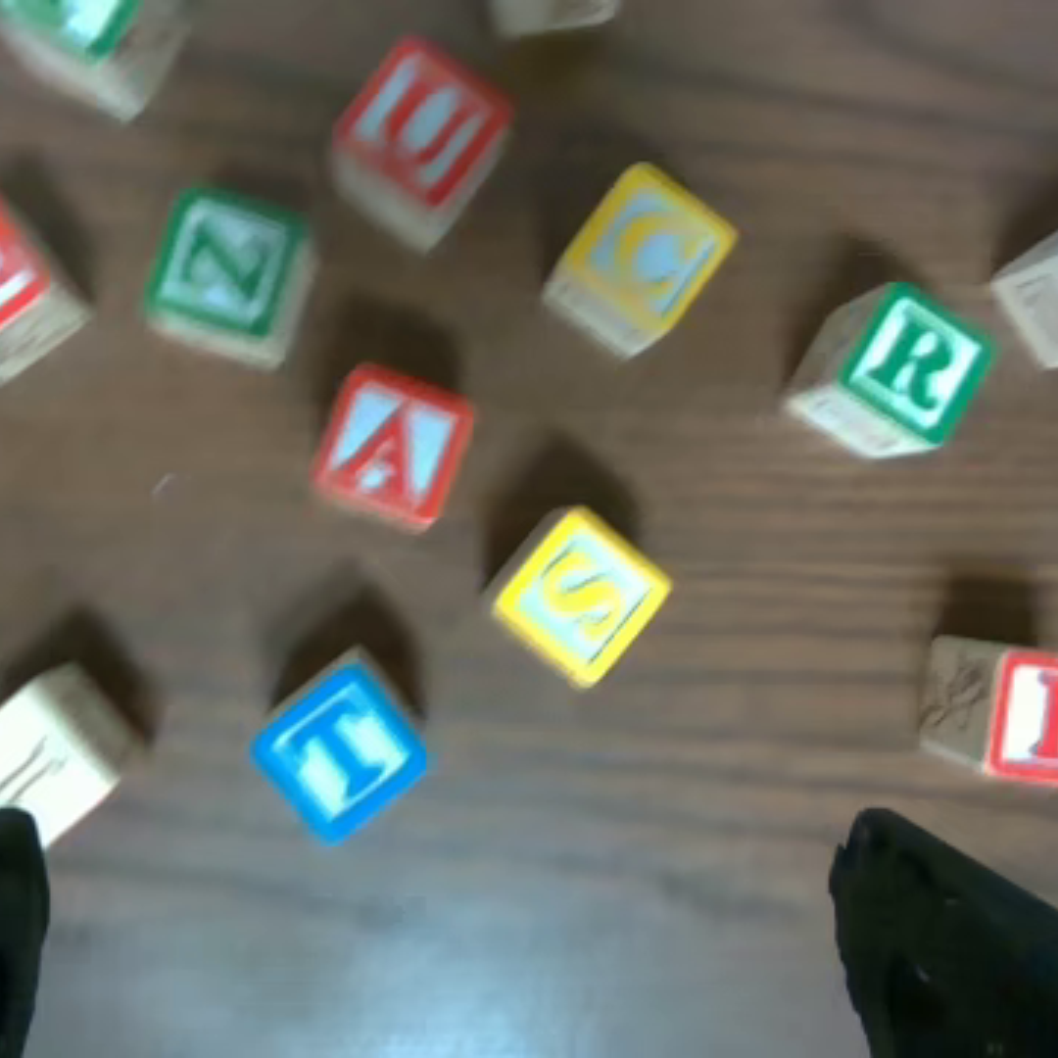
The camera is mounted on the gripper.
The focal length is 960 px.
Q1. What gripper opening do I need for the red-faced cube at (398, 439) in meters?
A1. Approximately 0.030 metres.

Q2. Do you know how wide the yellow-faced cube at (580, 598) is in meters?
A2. 0.032 metres or so.

